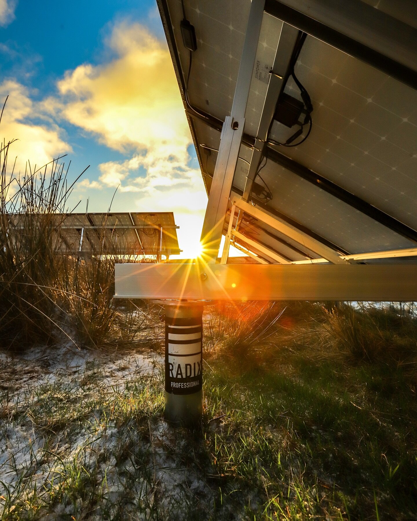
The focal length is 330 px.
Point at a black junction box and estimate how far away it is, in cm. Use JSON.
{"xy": [288, 110], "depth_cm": 106.7}
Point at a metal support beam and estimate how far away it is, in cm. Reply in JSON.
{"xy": [272, 100], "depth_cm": 106.7}
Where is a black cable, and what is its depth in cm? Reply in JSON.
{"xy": [304, 99], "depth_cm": 101.1}
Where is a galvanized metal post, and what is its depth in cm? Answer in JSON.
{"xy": [183, 362], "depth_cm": 67.5}
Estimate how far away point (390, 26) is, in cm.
60.6
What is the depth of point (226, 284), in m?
0.587
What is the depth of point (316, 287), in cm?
56.7
